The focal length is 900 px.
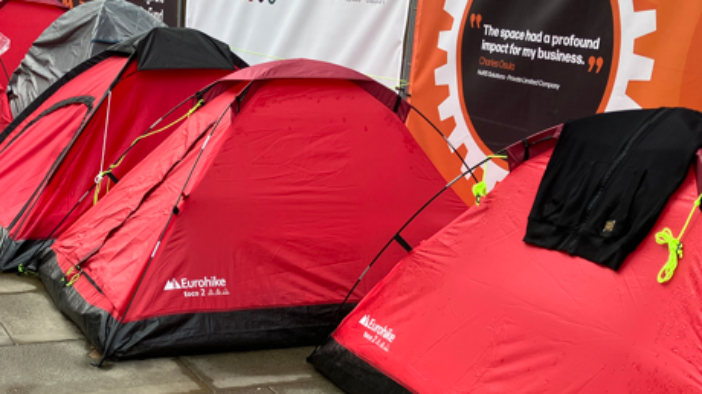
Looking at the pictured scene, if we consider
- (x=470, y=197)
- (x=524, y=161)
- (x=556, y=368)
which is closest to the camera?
(x=556, y=368)

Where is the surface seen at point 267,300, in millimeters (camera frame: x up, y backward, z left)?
(-569, -4959, 460)

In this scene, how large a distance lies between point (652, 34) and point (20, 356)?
12.7 feet

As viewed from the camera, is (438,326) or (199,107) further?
(199,107)

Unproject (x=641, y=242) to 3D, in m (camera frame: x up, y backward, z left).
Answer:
(-0.18, -3.66, -1.15)

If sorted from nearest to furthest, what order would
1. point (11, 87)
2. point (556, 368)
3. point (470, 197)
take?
point (556, 368) < point (470, 197) < point (11, 87)

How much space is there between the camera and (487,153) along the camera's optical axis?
6298 mm

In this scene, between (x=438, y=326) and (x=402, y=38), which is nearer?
(x=438, y=326)

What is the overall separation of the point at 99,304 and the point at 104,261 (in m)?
0.28

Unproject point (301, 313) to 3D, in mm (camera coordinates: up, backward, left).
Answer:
(-653, -5039, 279)

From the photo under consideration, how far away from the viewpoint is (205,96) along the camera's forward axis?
5408 millimetres

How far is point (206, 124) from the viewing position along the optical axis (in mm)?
5110

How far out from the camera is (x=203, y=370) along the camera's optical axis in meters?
4.68

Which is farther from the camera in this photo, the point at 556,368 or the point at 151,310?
the point at 151,310

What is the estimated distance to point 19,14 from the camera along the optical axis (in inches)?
379

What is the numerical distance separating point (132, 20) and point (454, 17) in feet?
9.86

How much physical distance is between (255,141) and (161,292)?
0.99 meters

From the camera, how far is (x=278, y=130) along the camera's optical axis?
507 cm

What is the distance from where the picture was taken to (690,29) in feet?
16.3

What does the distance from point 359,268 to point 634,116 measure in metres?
1.88

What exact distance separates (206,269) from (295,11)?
12.8 ft

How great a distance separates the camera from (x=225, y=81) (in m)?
5.27

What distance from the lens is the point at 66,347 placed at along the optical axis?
4819 millimetres
